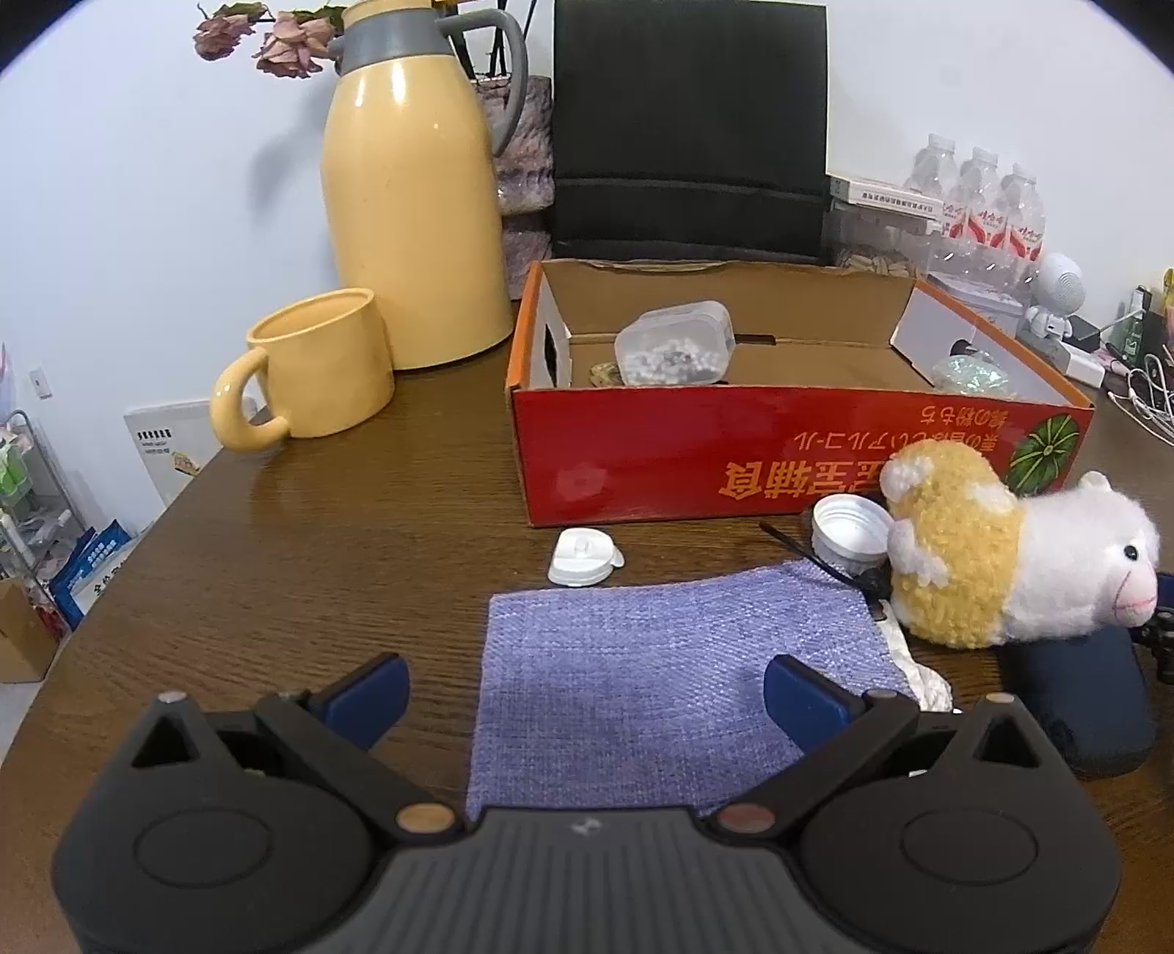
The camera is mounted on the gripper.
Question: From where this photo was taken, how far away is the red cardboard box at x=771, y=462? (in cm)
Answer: 22.8 cm

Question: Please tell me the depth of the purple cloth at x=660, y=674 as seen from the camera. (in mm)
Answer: 185 mm

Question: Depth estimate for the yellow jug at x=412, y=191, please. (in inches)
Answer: 12.4 in

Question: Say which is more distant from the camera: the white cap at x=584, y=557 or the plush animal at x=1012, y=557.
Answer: the white cap

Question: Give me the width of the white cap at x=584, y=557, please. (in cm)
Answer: 3.0 cm

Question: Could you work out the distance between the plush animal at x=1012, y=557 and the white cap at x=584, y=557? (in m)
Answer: 0.166 m

